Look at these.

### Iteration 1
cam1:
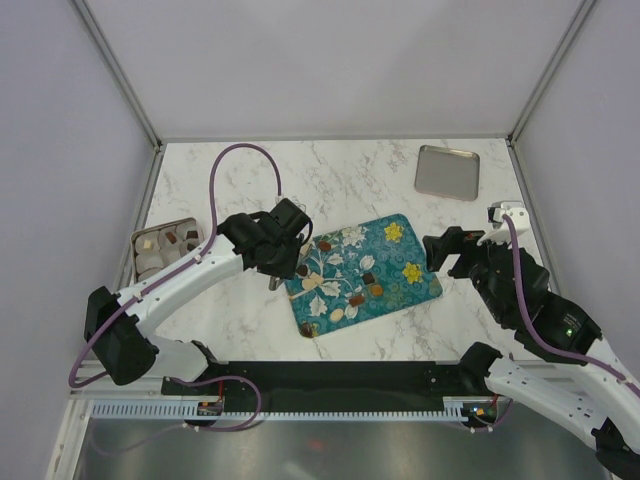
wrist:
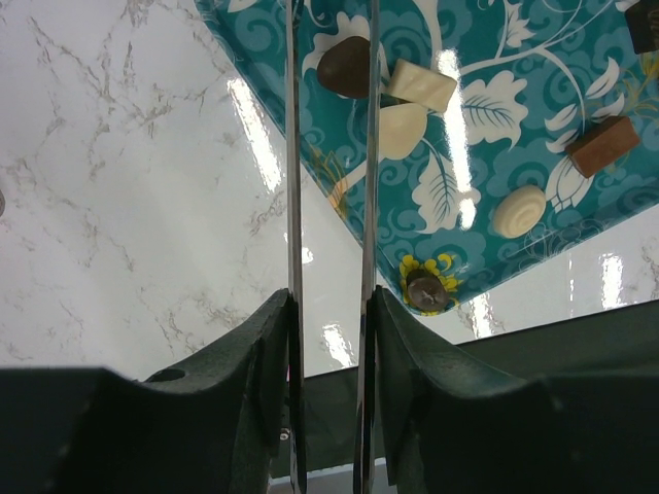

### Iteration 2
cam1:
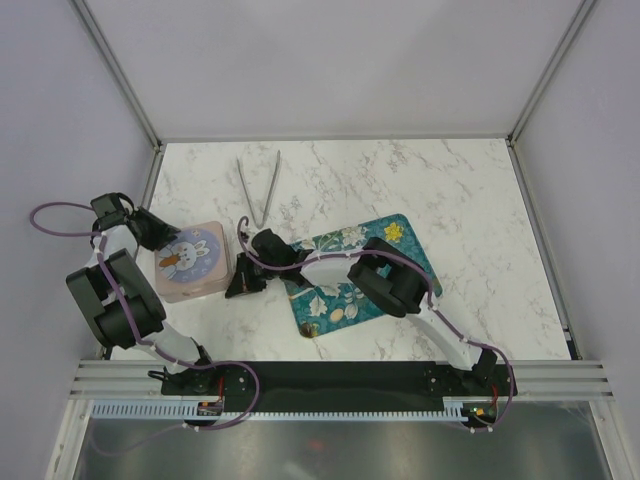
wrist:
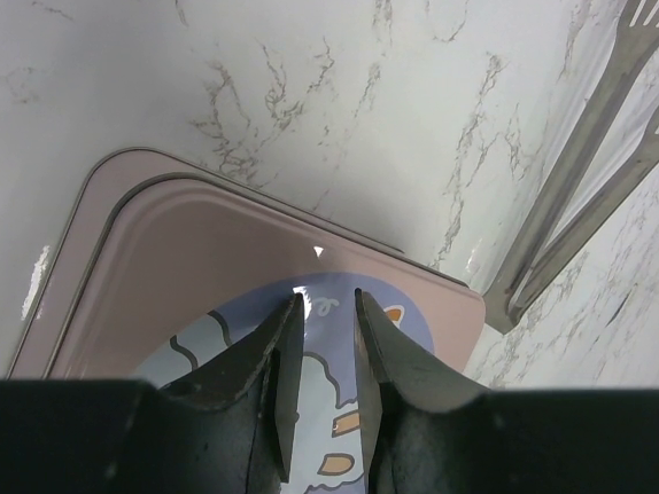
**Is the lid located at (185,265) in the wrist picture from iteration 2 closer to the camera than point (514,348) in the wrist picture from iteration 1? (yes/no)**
yes

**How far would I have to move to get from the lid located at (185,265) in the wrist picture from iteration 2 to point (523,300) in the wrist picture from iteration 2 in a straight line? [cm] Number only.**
27

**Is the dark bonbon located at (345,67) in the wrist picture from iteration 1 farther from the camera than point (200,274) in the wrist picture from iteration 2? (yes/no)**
yes

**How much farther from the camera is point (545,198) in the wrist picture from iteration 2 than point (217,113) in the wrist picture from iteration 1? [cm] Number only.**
6

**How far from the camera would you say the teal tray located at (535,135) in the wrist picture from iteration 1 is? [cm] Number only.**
25

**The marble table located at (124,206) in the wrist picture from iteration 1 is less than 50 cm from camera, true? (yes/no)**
yes

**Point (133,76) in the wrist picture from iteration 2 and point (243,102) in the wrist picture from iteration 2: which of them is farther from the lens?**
point (243,102) in the wrist picture from iteration 2

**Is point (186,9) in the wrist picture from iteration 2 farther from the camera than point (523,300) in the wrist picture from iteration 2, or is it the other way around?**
point (523,300) in the wrist picture from iteration 2

